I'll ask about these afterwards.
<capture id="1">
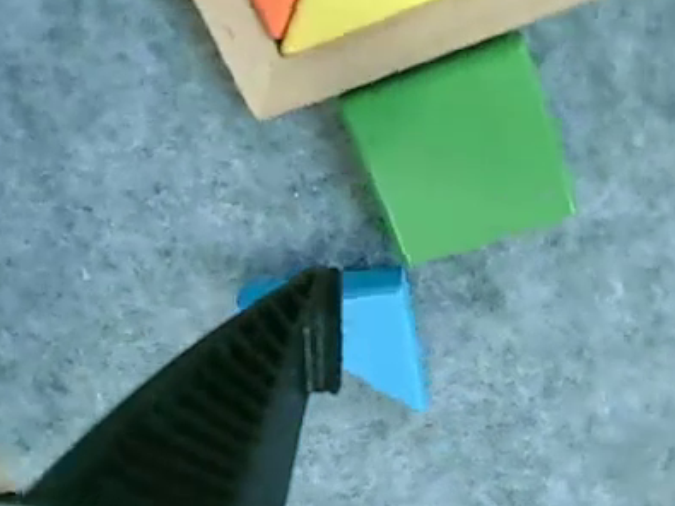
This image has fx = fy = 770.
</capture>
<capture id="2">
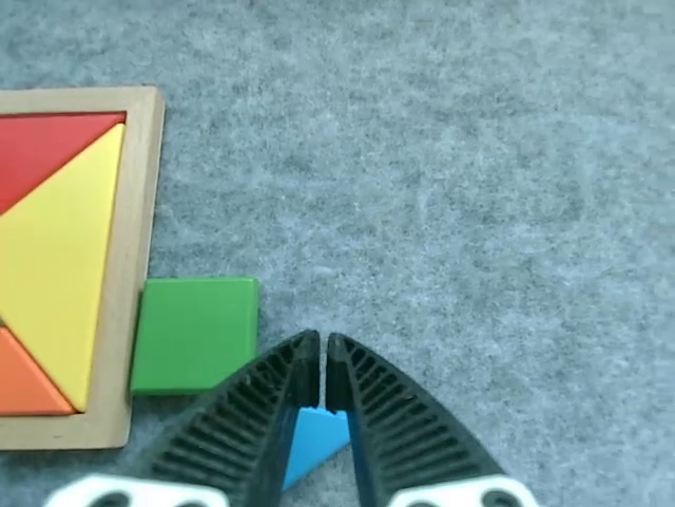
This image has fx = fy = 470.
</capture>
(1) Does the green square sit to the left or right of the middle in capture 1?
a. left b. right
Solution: b
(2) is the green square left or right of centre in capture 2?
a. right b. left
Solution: b
